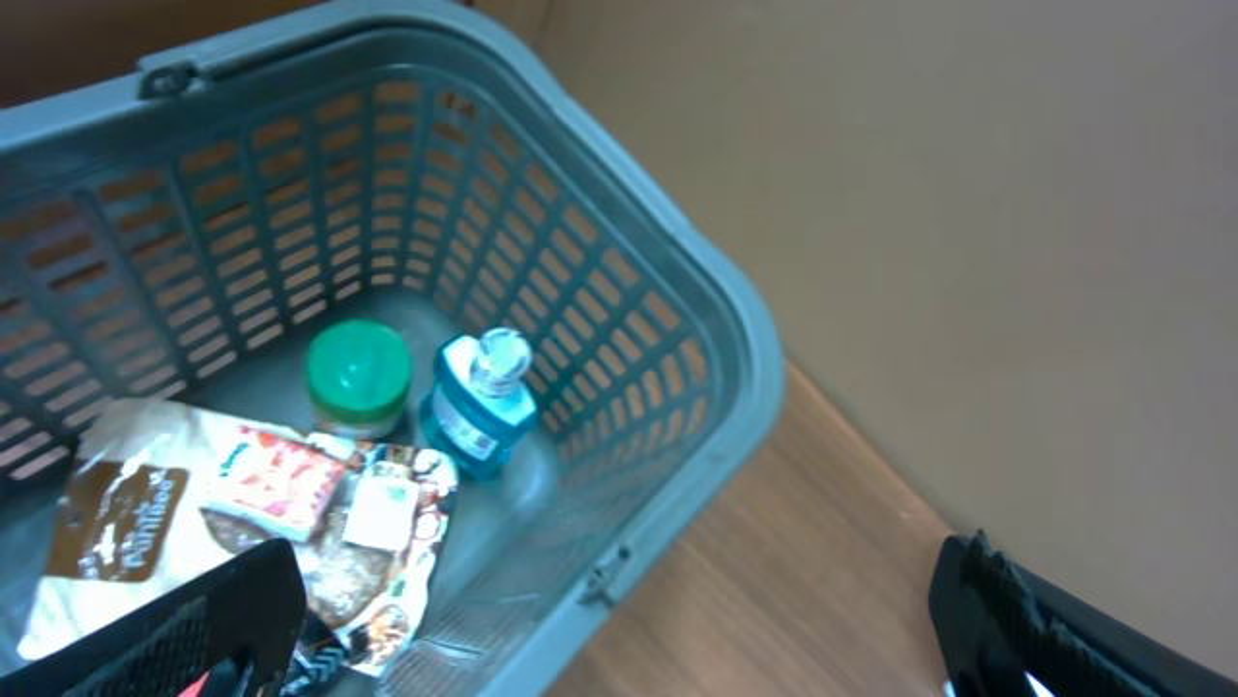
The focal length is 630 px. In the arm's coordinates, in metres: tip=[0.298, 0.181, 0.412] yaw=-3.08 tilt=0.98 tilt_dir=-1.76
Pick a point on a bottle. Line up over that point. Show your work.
Bottle: at (478, 407)
Spot straight below the gripper: (411, 647)
Error right in the image ≈ 0.012 m
Error up in the image ≈ 0.132 m
Image right, in the arm's axes = (cos(yaw), sin(yaw)) = (cos(-3.08), sin(-3.08)) = (-0.998, -0.062)
Image up, in the arm's axes = (-sin(yaw), cos(yaw)) = (0.062, -0.998)
Move = error right × image right + error up × image up = 0.012 × (-0.998, -0.062) + 0.132 × (0.062, -0.998) = (-0.004, -0.132) m
Goal = tip + move = (0.298, 0.181) + (-0.004, -0.132) = (0.294, 0.049) m
Length of the move = √((-0.004)² + (-0.132)²) = 0.132 m
Already lined up (within 0.02 m)? 0.132 ≥ 0.02, so no
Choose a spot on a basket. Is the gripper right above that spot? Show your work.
Basket: at (341, 163)
Spot straight below the gripper: (411, 647)
Error right in the image ≈ -0.093 m
Error up in the image ≈ 0.258 m
Image right, in the arm's axes = (cos(yaw), sin(yaw)) = (cos(-3.08), sin(-3.08)) = (-0.998, -0.062)
Image up, in the arm's axes = (-sin(yaw), cos(yaw)) = (0.062, -0.998)
Move = error right × image right + error up × image up = -0.093 × (-0.998, -0.062) + 0.258 × (0.062, -0.998) = (0.109, -0.252) m
Goal = tip + move = (0.298, 0.181) + (0.109, -0.252) = (0.407, -0.071) m
Length of the move = √(0.109² + (-0.252)²) = 0.275 m
Lined up (within 0.02 m)? 0.275 ≥ 0.02, so no
